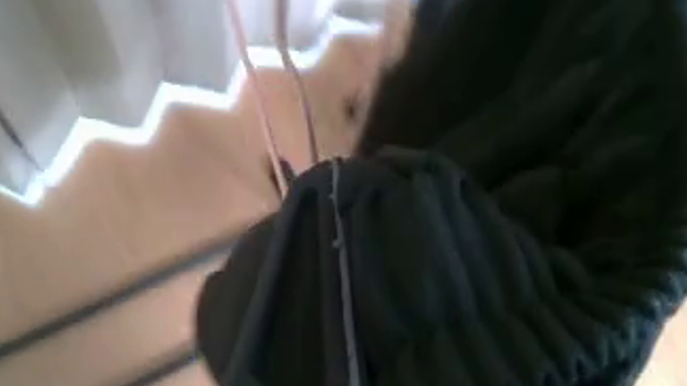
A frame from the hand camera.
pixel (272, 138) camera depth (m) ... 1.5
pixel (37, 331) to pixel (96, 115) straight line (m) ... 0.4
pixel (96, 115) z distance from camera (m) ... 1.3
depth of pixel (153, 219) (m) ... 1.4
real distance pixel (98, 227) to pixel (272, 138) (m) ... 0.4
